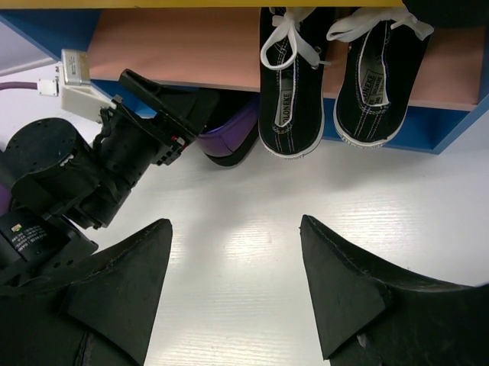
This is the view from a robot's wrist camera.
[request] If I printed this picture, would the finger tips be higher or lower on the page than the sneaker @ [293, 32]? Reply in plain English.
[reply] In the picture, the finger tips appear lower than the sneaker @ [293, 32].
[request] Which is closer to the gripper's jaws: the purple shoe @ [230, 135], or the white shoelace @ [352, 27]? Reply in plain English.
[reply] the white shoelace
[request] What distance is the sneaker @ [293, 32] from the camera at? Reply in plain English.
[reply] Looks like 25 centimeters.
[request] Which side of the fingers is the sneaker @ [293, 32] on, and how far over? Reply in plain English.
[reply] For the sneaker @ [293, 32]: 4 centimeters to the right.
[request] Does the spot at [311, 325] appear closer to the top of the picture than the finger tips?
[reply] No.
